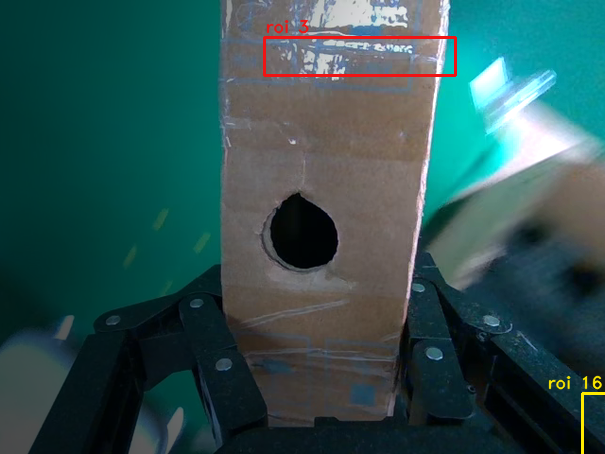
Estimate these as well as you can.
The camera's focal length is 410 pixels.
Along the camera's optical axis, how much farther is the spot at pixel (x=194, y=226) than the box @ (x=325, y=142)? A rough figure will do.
42 cm
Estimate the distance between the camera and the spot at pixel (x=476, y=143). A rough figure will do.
46 cm
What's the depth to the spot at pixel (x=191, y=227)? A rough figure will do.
51 cm
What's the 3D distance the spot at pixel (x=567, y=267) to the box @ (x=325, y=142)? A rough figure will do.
46 cm
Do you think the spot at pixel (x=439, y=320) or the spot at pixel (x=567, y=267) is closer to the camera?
the spot at pixel (x=439, y=320)
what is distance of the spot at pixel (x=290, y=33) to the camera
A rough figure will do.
9 cm
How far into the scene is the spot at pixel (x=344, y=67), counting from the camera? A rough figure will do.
9 cm
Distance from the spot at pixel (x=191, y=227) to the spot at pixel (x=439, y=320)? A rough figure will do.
44 cm
